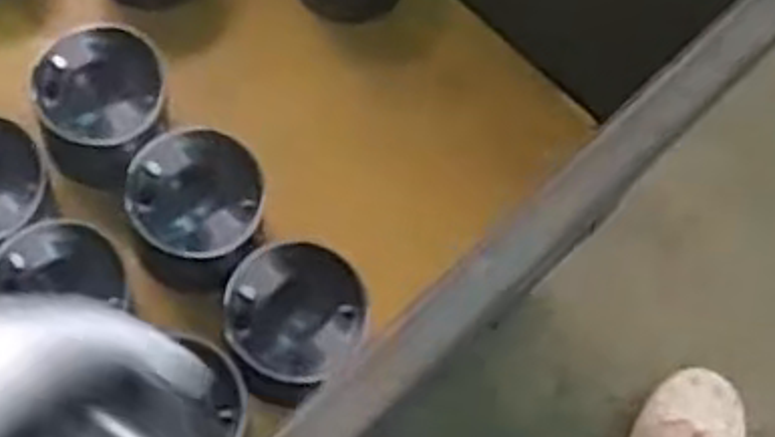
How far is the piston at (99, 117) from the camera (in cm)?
82.6
